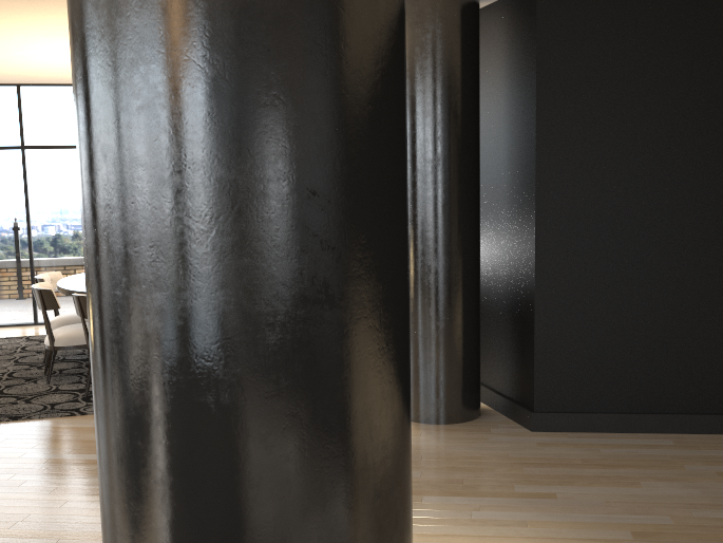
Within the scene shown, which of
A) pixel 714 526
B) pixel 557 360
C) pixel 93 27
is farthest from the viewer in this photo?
pixel 557 360

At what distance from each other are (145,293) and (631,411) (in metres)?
4.39

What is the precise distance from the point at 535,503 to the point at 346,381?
2653mm

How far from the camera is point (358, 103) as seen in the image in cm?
222

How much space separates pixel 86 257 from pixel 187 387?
39 centimetres

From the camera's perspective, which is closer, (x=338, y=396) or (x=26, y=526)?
(x=338, y=396)

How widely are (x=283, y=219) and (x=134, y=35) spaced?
500 millimetres

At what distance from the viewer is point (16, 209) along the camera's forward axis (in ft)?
35.0

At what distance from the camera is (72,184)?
10.8 m

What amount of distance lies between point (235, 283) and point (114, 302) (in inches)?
10.9

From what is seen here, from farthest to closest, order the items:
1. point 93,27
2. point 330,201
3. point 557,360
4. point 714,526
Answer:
point 557,360, point 714,526, point 330,201, point 93,27

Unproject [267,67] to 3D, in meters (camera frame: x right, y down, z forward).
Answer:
(-0.21, -0.45, 2.06)

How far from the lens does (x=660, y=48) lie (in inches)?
219

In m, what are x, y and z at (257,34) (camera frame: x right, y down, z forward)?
(-0.23, -0.51, 2.04)

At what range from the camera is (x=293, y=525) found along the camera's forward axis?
7.14ft

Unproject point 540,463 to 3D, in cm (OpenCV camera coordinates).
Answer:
(101, 108, 522)

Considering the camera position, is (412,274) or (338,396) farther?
(412,274)

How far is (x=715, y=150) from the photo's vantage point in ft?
18.3

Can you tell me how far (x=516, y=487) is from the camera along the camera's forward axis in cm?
481

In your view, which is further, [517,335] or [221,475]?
[517,335]

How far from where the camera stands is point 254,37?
2041 mm

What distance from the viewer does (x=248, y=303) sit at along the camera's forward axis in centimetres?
209

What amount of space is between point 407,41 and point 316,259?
159 inches
